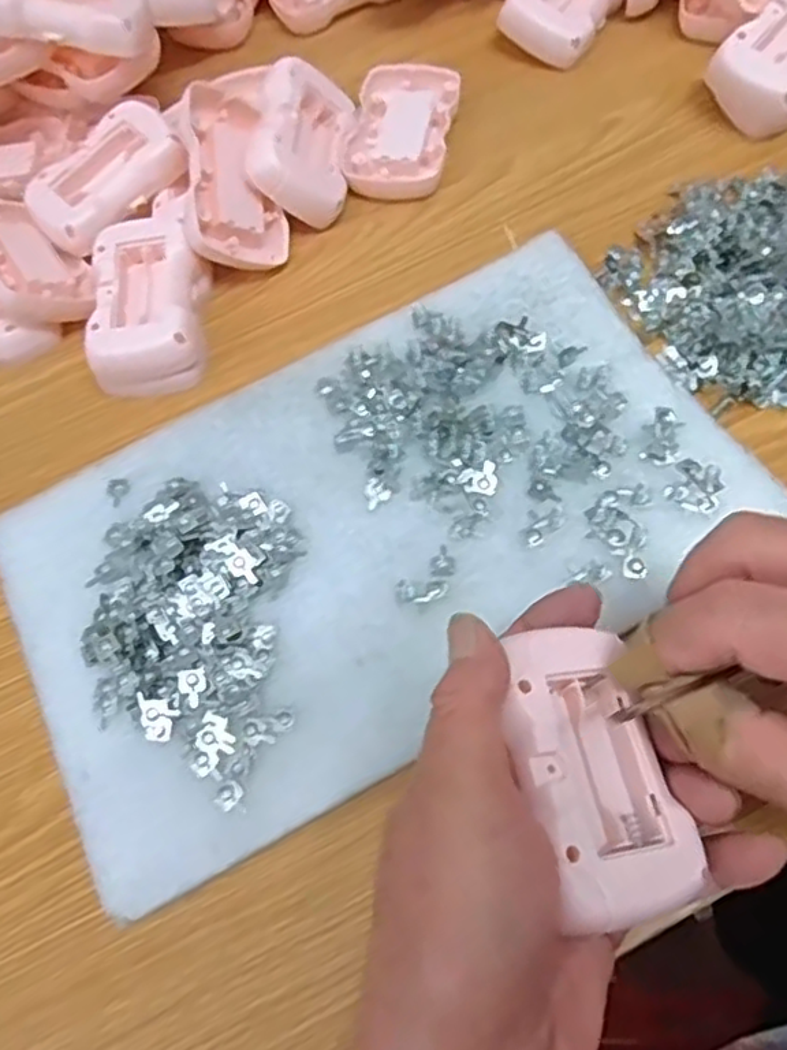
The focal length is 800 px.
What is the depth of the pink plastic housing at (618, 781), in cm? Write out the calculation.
Edge pixels: (552, 628), (643, 923)
Actual size ~ 9.3 cm
Apparent size = sqrt((643 - 552)**2 + (923 - 628)**2) = 309 px
Depth = focal length * actual size / apparent size = 800 * 9.3 / 309 = 24.1 cm
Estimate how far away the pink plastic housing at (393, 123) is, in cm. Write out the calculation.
Edge pixels: (413, 63), (381, 200)
Actual size ~ 7.8 cm
Apparent size = sqrt((413 - 381)**2 + (200 - 63)**2) = 141 px
Depth = focal length * actual size / apparent size = 800 * 7.8 / 141 = 44.3 cm
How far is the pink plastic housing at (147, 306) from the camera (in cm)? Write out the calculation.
Edge pixels: (147, 218), (147, 396)
Actual size ~ 8.8 cm
Apparent size = 396 - 218 = 178 px
Depth = focal length * actual size / apparent size = 800 * 8.8 / 178 = 39.6 cm
